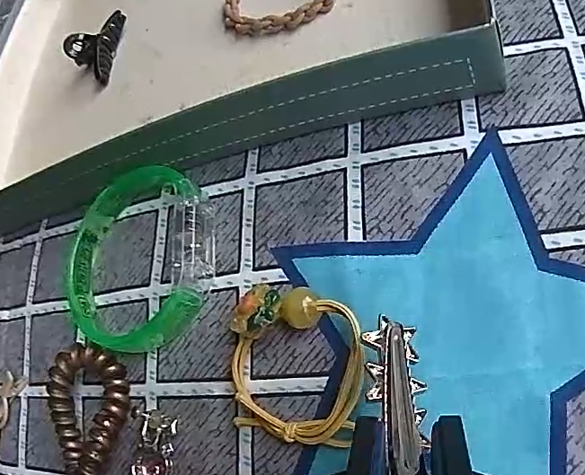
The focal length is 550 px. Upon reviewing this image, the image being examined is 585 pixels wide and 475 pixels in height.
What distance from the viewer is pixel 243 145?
22.0 centimetres

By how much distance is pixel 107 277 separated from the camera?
9.36 inches

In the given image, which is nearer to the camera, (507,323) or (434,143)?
(507,323)

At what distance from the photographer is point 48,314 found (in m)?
0.249

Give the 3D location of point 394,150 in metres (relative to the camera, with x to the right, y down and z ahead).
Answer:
(0.035, -0.031, 0.193)

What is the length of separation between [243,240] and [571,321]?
12.1 centimetres

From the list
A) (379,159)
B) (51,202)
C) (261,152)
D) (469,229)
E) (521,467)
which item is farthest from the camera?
(51,202)

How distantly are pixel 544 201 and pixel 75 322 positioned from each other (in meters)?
0.186

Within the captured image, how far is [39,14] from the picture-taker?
0.353 meters

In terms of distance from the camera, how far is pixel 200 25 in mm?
267

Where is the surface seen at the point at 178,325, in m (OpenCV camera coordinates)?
(-0.043, 0.032, 0.203)

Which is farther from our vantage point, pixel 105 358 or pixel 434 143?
pixel 105 358

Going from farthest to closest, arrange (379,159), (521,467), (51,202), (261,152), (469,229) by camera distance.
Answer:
(51,202)
(261,152)
(379,159)
(469,229)
(521,467)

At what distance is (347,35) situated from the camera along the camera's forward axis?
0.221 m

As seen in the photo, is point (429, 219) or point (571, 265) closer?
point (571, 265)

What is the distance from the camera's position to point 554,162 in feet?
0.546

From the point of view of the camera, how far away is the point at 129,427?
0.205m

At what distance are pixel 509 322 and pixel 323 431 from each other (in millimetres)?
67

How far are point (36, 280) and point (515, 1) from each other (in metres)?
0.255

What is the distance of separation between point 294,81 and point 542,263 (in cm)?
10.0

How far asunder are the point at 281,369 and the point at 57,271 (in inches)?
5.38

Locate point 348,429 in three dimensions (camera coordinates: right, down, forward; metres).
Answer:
(0.016, 0.060, 0.164)

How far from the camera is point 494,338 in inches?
6.13
